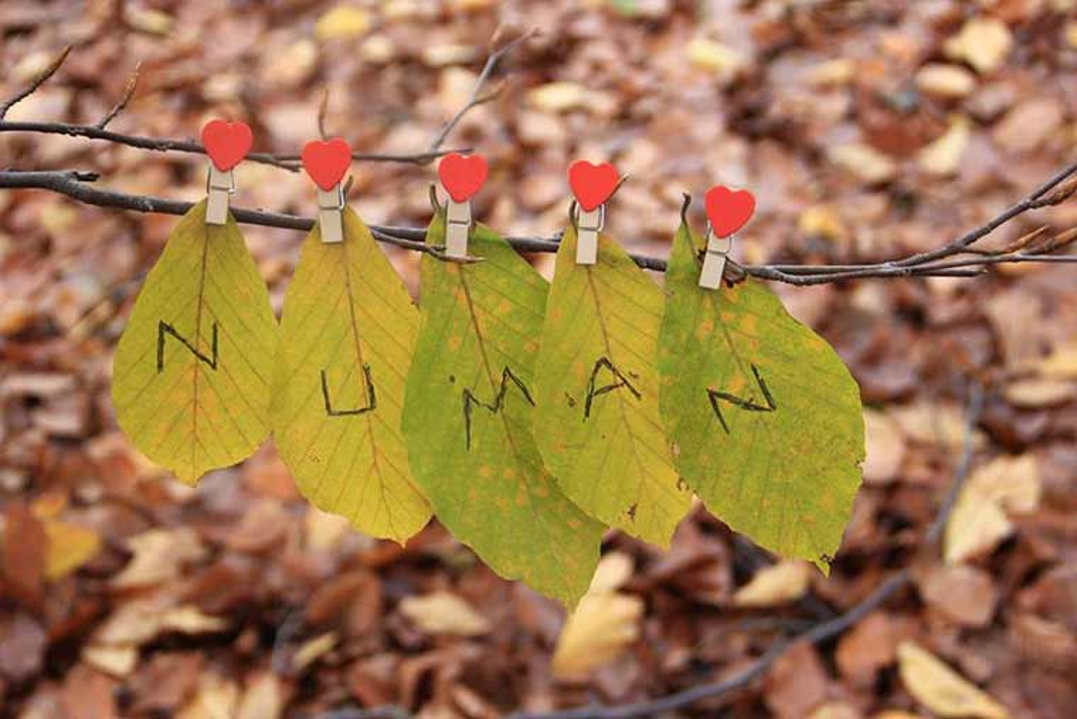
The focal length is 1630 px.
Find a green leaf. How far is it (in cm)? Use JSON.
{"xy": [492, 420], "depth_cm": 51.3}
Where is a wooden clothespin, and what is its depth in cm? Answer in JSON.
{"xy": [329, 183], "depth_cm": 49.9}
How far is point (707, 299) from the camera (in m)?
0.510
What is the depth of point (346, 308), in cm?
50.7
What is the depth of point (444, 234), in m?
0.511
